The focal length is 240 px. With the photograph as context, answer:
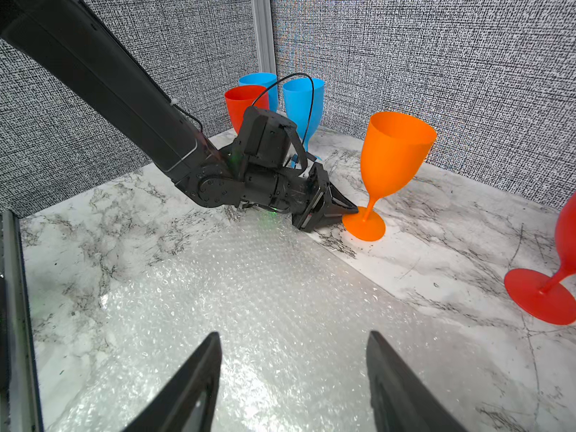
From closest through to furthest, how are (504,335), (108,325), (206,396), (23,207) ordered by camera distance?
(206,396), (504,335), (108,325), (23,207)

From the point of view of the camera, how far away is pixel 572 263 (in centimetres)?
25.3

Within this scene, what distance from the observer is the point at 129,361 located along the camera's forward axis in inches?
12.05

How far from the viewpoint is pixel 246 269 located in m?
0.389

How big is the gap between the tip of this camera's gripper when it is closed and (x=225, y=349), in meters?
0.246

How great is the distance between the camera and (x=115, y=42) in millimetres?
207

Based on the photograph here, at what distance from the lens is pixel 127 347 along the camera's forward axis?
31.9 centimetres

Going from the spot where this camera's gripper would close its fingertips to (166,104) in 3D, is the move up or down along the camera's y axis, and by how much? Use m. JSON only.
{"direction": "up", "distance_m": 0.153}

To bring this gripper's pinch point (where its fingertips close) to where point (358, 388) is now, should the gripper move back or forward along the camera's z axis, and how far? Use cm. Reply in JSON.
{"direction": "forward", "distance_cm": 16.5}

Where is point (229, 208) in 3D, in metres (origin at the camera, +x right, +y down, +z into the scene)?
(-0.119, -0.015, 0.503)

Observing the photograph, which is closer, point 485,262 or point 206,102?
point 485,262

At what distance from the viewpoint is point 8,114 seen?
18.60 inches

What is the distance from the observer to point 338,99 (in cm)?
69.3

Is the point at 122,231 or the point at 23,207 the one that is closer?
the point at 122,231

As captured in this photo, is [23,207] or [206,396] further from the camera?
[23,207]

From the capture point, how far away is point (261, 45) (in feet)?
2.526

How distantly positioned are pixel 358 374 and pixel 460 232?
0.290 meters

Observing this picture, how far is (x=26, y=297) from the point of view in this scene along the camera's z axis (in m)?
0.390

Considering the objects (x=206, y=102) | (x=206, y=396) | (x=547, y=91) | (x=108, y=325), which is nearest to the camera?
(x=206, y=396)

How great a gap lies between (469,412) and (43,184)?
83.1 centimetres

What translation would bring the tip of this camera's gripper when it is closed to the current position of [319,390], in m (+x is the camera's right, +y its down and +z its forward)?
(0.031, 0.126, 0.167)

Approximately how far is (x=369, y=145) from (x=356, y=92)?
0.422m

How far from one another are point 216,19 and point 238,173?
1.931 ft

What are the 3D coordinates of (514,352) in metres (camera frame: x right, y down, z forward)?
(0.259, 0.145, 0.272)

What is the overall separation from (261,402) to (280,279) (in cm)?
14.5

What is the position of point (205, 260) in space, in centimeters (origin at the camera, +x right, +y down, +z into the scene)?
(-13.8, 6.8, 41.0)

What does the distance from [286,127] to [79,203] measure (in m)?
0.545
